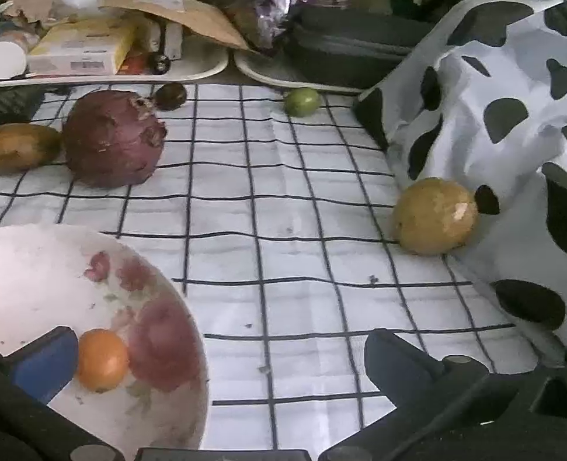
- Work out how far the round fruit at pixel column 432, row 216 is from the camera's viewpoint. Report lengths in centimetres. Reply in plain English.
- The range from the camera to the round fruit at pixel column 432, row 216 is 28.4 cm.
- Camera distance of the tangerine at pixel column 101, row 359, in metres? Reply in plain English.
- The distance from the camera to the tangerine at pixel column 101, row 359 is 0.186 m.
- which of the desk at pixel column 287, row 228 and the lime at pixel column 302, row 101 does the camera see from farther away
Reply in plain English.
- Ranking the desk at pixel column 287, row 228 and the lime at pixel column 302, row 101 by depth, the farther comes out as the lime.
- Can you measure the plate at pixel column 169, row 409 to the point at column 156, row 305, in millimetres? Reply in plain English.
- The estimated distance from the point at column 156, row 305 to the plate at pixel column 169, row 409 is 57 mm.
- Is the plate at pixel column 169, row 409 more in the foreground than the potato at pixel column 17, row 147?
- Yes.
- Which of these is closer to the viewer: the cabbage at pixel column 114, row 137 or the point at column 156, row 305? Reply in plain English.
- When the cabbage at pixel column 114, row 137 and the point at column 156, row 305 are compared by distance to the camera, the closer is the point at column 156, row 305.
